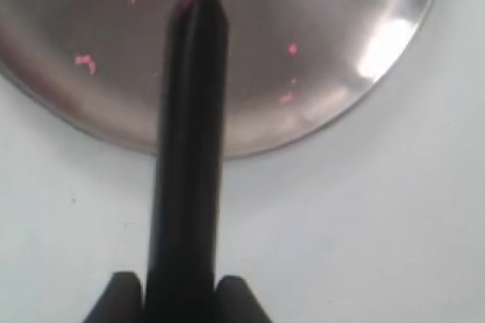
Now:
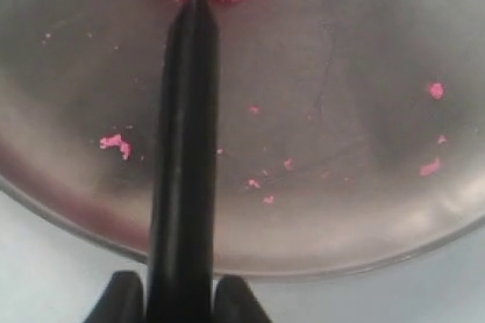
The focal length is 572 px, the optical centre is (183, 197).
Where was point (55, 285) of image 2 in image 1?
[34, 174]
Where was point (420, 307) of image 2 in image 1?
[275, 211]
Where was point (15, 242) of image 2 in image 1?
[7, 140]
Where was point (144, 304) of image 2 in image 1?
on the gripper
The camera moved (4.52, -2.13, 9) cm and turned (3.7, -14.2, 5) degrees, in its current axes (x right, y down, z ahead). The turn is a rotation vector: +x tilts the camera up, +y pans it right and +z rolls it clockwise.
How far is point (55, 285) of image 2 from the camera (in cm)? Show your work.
Match in image 1: (34, 174)
Lens distortion: small
Corrected for the turn = (34, 174) rotated by (-3.7, 14.2, -5) degrees = (179, 218)
Disparity in x = 179 - 55 = 124 px
Pixels from centre = 179 - 183 = -4 px
Depth = (focal length * move right - pixels from centre * move ahead) / disparity = (572 * 4.52 - (-4) * 9) / 124 = (2585.44 - (-36)) / 124 = 2621.44 / 124 = 21.1 cm
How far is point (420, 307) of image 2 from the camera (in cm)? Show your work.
Match in image 1: (275, 211)
Lens distortion: small
Corrected for the turn = (275, 211) rotated by (-3.7, 14.2, -5) degrees = (433, 235)
Disparity in y = 235 - 307 = -72 px
Pixels from centre = 235 - 197 = 38 px
Depth = (focal length * move down - pixels from centre * move ahead) / disparity = (572 * (-2.13) - 38 * 9) / (-72) = (-1218.36 - 342) / (-72) = -1560.36 / (-72) = 21.7 cm
